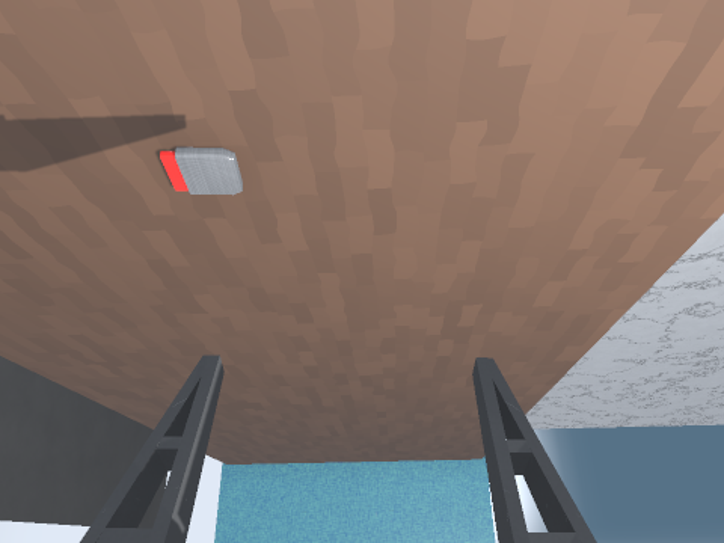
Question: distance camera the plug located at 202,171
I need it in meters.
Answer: About 0.312 metres.

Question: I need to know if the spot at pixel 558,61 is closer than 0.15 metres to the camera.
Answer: No.

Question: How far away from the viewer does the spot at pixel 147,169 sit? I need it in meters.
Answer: About 0.322 metres.

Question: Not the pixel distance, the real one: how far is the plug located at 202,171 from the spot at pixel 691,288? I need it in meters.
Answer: About 2.235 metres.

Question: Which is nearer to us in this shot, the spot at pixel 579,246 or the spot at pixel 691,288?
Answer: The spot at pixel 579,246.

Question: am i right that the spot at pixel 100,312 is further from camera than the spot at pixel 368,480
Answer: No.

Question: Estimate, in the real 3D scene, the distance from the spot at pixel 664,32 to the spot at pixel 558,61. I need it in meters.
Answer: About 0.045 metres.

